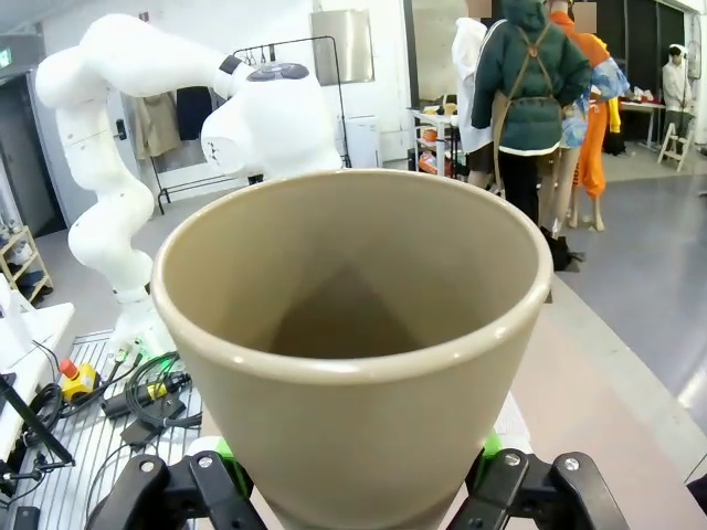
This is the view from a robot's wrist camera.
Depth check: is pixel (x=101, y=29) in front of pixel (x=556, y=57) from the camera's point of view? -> Yep
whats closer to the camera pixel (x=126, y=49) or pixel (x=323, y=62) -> pixel (x=126, y=49)
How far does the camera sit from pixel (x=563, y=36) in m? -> 1.43
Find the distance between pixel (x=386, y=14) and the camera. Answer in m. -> 3.22
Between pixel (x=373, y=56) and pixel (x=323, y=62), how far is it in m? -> 0.49
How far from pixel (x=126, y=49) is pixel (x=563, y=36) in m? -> 1.79
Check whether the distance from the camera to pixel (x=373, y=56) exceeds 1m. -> Yep
